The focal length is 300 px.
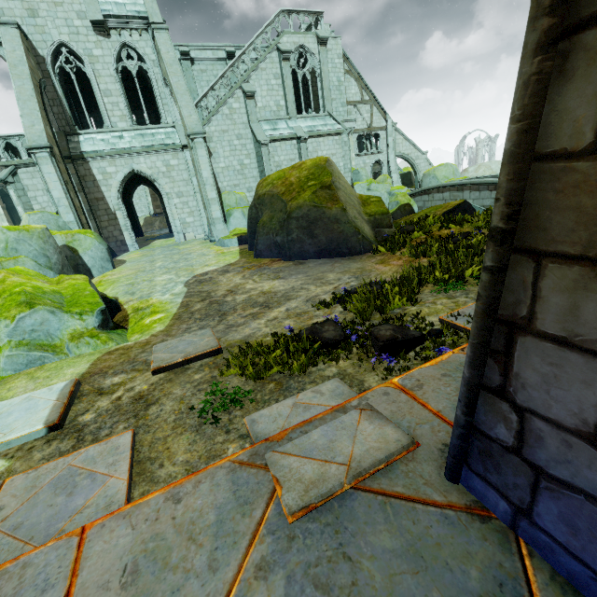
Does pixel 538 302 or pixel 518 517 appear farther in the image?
pixel 518 517

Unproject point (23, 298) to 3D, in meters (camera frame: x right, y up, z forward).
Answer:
(-5.46, 0.01, 5.93)

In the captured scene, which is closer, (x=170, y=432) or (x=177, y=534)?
(x=177, y=534)

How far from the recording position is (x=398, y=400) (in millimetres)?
2781

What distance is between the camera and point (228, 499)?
2131 mm

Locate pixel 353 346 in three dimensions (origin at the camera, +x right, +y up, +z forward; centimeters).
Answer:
(75, -66, 411)

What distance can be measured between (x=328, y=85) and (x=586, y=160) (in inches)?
1076

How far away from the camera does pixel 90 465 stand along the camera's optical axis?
2.79 metres

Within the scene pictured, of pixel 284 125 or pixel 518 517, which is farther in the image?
pixel 284 125

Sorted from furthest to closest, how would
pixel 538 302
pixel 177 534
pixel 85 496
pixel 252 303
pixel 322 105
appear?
pixel 322 105 > pixel 252 303 > pixel 85 496 > pixel 177 534 > pixel 538 302

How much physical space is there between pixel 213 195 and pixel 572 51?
17.6m

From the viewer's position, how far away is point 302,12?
69.6 ft

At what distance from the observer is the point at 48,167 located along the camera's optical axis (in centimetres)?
1359

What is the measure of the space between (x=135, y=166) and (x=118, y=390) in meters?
18.8

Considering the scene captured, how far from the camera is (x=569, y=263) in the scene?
1.10m

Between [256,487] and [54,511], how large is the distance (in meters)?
1.72

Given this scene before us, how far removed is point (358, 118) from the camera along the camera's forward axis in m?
28.6

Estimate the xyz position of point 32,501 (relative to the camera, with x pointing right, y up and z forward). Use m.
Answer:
(-2.26, -1.72, 2.53)

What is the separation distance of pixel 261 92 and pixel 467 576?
26109 mm

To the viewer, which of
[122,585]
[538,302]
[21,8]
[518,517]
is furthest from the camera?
[21,8]

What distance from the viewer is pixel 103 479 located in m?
2.63

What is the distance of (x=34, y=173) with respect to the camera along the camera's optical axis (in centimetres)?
1742

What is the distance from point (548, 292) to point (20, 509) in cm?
396
